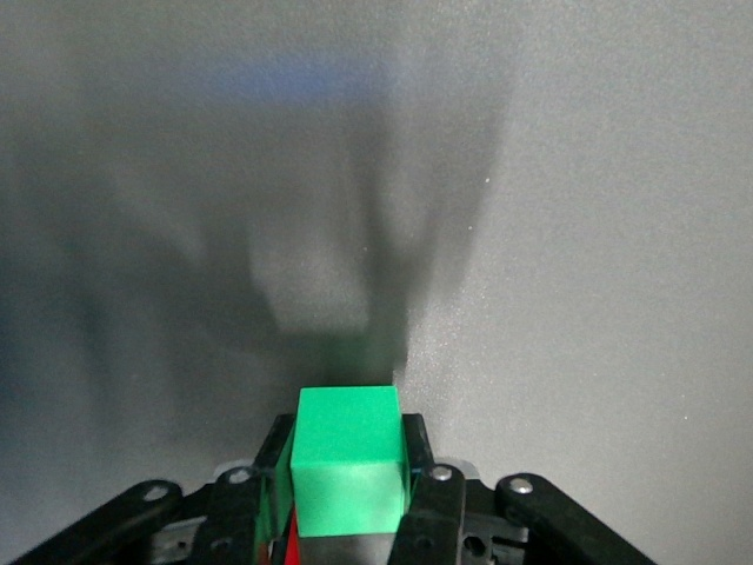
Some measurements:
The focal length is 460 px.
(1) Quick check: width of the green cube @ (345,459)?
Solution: The green cube @ (345,459): about 1.3 inches.
